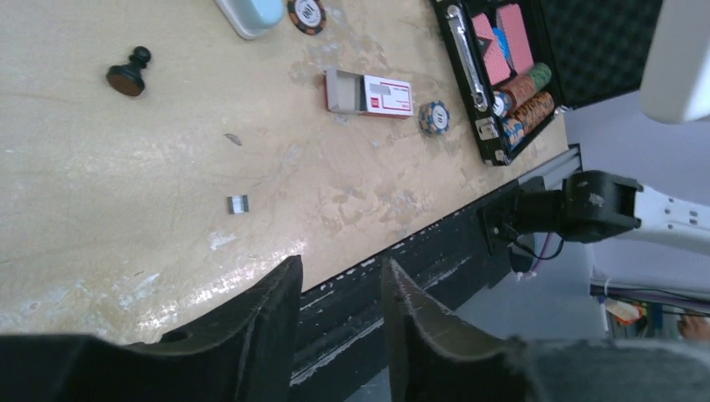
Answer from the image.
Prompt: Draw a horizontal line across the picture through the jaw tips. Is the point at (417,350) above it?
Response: no

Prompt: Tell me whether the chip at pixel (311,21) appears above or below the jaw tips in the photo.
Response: above

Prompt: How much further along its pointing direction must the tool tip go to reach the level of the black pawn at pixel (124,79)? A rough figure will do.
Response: ~123 mm

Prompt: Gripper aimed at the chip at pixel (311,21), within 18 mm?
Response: no

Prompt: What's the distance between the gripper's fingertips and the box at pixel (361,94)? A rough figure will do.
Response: ~246 mm

